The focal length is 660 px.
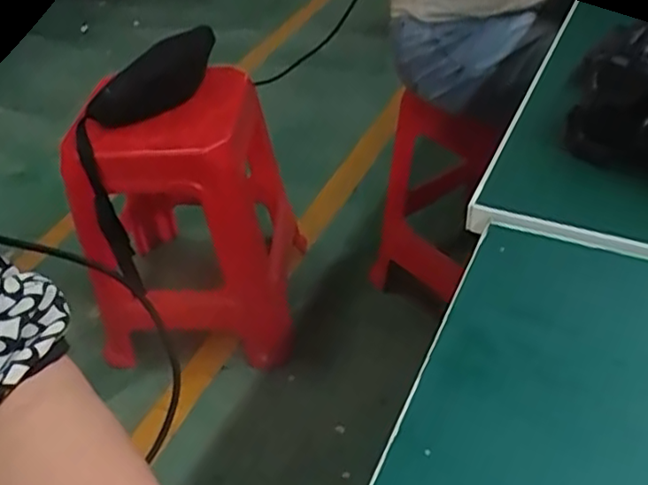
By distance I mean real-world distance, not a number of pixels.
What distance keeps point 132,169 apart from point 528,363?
865 millimetres

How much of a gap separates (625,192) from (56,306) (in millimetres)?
359

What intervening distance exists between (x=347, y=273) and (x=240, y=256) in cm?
33.7

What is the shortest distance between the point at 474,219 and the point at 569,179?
4.96 inches

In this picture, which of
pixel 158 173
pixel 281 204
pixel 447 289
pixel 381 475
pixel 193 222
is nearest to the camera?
pixel 381 475

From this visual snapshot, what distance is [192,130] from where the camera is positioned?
1041mm

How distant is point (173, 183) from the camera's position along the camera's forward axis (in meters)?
1.067

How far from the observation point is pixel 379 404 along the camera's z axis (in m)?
1.305

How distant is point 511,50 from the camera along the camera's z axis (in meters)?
0.828

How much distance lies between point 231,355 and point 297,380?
0.139m

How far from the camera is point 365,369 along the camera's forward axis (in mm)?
1326

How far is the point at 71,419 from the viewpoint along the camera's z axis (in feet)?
0.922

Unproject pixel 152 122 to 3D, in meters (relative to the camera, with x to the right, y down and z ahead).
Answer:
(-0.275, -0.193, 1.053)

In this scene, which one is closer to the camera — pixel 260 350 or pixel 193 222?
pixel 260 350

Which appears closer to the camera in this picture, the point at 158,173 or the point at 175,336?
the point at 158,173

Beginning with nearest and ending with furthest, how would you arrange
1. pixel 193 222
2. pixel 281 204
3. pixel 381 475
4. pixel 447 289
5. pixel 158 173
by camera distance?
pixel 381 475 → pixel 158 173 → pixel 447 289 → pixel 281 204 → pixel 193 222

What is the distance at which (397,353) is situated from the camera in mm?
1268

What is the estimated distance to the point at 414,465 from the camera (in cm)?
26.6

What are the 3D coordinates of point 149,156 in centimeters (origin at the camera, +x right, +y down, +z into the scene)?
(-27.4, -13.5, 102.6)

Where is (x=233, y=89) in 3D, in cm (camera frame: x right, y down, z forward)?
(-16.0, -27.0, 115.9)

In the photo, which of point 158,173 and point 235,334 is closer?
point 158,173

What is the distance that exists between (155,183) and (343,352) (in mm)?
541

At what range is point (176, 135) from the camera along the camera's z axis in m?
1.034
